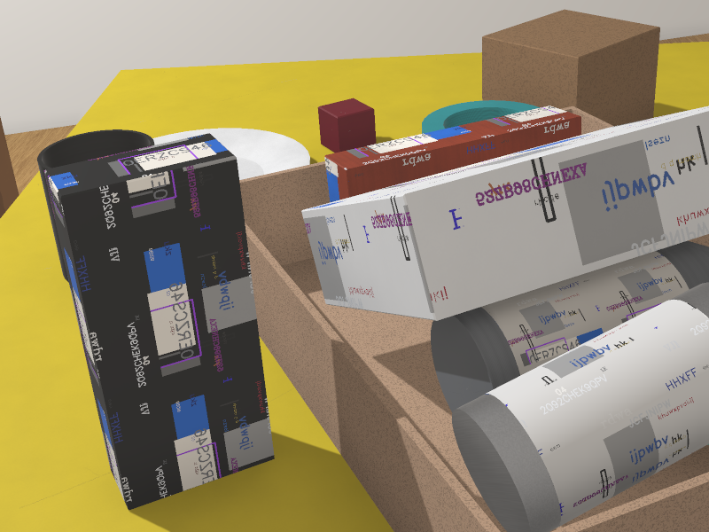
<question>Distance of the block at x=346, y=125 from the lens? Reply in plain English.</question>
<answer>The distance from the camera to the block at x=346, y=125 is 36.7 in.</answer>
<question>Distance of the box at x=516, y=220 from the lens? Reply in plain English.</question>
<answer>The distance from the camera to the box at x=516, y=220 is 19.2 in.</answer>
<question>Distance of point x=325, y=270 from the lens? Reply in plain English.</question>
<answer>The distance from the camera to point x=325, y=270 is 24.2 in.</answer>
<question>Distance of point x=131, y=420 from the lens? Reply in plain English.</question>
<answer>The distance from the camera to point x=131, y=420 is 20.0 in.</answer>
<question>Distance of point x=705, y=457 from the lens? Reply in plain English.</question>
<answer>The distance from the camera to point x=705, y=457 is 21.0 in.</answer>
